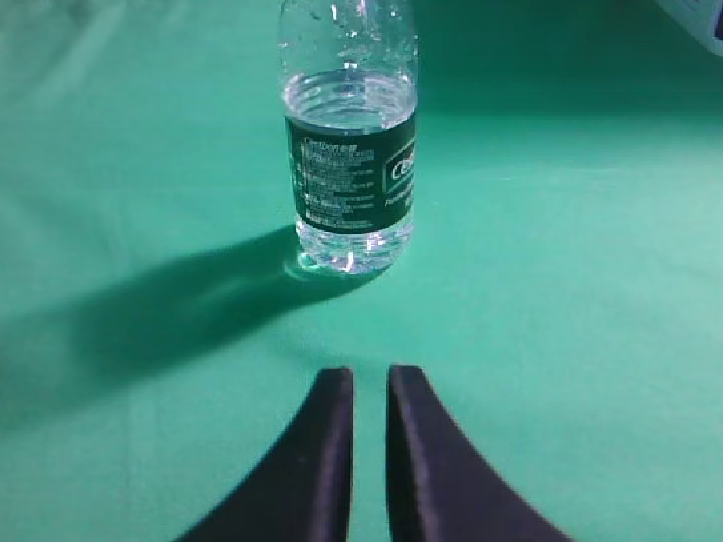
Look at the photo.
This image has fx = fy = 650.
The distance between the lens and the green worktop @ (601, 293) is 31.8cm.
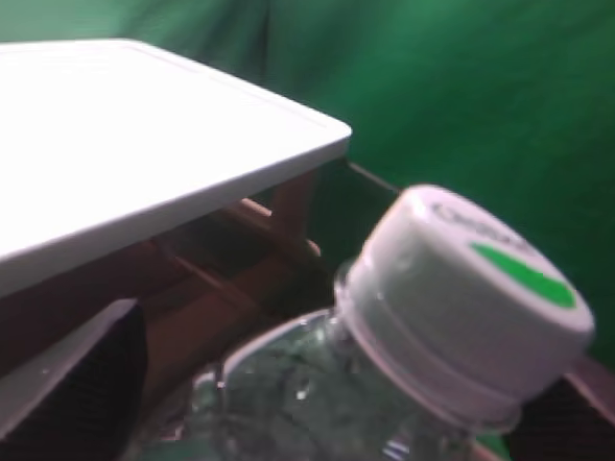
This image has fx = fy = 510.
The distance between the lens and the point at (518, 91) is 44.6cm.
